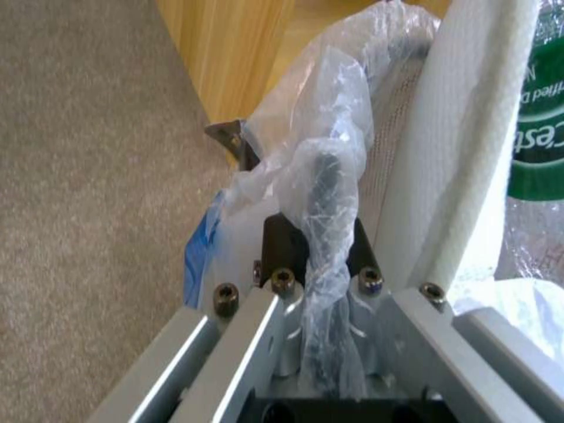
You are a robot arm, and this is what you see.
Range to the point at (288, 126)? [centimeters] 15.7 cm.
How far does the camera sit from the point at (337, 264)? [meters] Its depth is about 0.104 m.
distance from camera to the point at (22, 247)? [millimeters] The point at (22, 247) sits about 383 mm away.
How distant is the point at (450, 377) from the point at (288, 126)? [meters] Just about 0.117 m.
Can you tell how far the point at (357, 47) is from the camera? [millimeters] About 140 mm.
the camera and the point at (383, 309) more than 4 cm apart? yes
